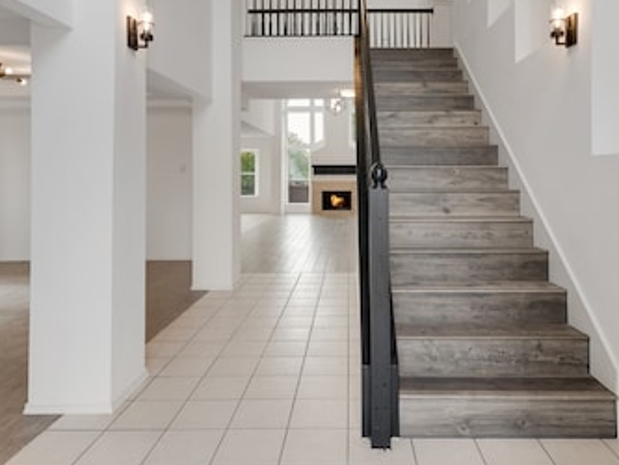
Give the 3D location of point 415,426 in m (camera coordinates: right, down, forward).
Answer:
(0.53, 0.94, 2.85)

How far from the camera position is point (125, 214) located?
3361mm

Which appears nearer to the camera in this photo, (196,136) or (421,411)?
(421,411)

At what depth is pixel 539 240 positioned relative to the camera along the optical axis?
143 inches

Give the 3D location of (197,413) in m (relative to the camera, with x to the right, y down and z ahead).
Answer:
(-0.59, 0.96, 3.21)

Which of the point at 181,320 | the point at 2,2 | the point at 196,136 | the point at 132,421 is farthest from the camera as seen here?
the point at 196,136

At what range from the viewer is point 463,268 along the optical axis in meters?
3.57

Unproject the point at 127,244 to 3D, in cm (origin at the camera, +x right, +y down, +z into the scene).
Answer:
(-105, 6, 340)

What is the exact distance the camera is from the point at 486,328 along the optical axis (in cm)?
326

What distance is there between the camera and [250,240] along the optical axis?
10585 mm

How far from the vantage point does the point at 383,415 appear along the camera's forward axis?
272 cm

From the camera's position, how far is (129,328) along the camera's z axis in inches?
137

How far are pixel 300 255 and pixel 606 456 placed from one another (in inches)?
251

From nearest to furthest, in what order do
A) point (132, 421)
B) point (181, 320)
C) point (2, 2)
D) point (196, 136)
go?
point (2, 2)
point (132, 421)
point (181, 320)
point (196, 136)

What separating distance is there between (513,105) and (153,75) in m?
2.74

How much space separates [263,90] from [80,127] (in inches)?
215

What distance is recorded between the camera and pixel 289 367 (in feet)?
12.7

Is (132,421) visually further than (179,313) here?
No

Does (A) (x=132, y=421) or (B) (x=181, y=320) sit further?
(B) (x=181, y=320)

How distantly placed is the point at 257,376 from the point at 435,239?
147cm

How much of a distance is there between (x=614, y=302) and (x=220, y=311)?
140 inches

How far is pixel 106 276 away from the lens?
320 centimetres

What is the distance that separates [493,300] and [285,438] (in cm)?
139
